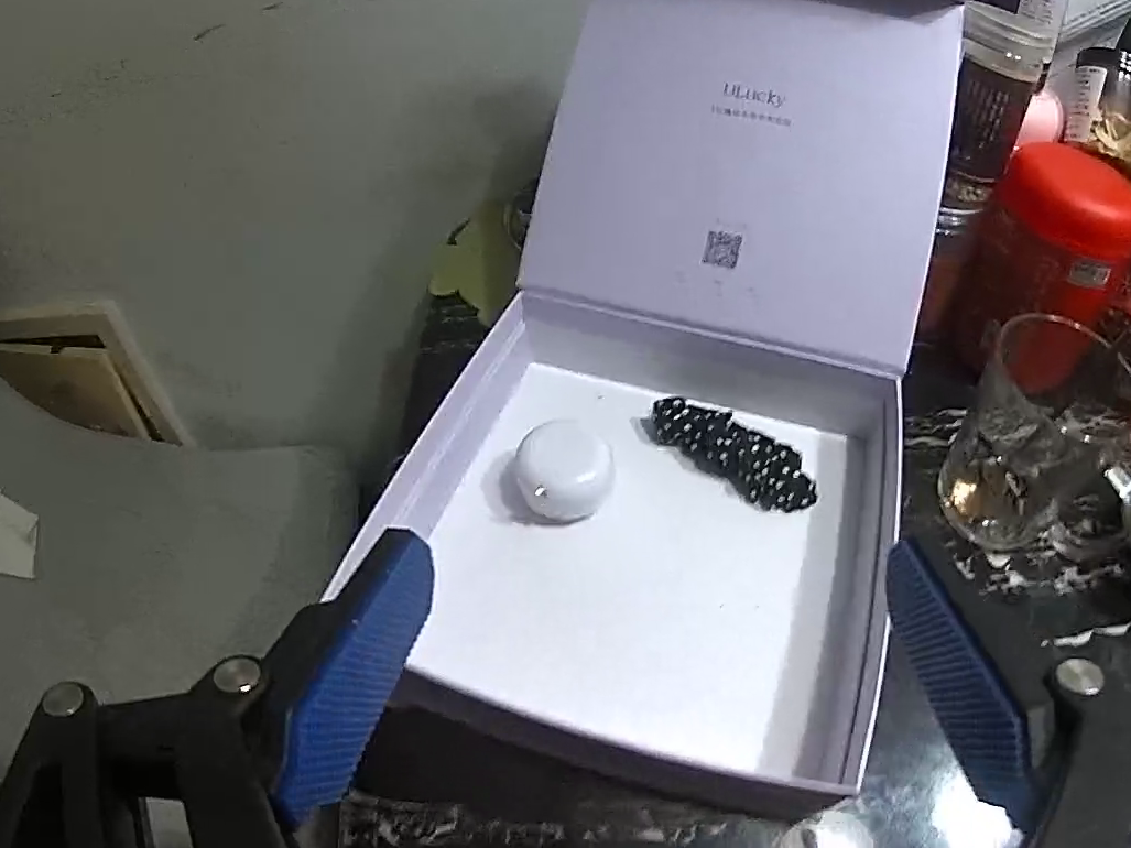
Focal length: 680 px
Query: Can you confirm whether the white ball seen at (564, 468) is wider than 2 cm?
Result: Yep.
Query: Compared with the lilac box seen at (729, 239), is the white ball down or up in the picture?
Result: down
